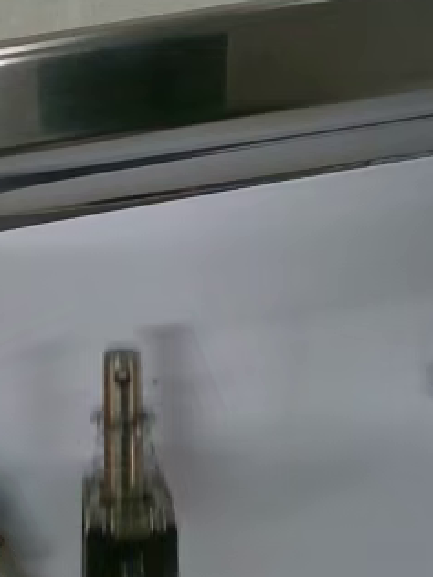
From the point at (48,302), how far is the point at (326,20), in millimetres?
61 millimetres.
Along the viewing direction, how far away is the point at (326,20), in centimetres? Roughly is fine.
8 centimetres.
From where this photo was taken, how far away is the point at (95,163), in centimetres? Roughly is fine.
9 centimetres.
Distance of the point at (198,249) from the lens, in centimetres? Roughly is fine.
12 centimetres.
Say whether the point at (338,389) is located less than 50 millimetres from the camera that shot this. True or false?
False.
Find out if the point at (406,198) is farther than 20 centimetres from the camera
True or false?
False.
